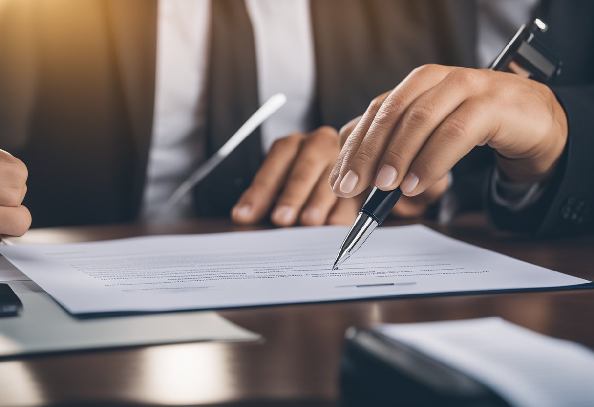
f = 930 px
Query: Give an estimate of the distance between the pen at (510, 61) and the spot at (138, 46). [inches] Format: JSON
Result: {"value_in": 9.6}
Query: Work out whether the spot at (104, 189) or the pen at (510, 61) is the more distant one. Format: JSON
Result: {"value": "spot at (104, 189)"}
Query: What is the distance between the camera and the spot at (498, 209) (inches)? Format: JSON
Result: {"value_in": 17.1}
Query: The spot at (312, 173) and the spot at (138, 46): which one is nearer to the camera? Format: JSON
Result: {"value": "spot at (312, 173)"}
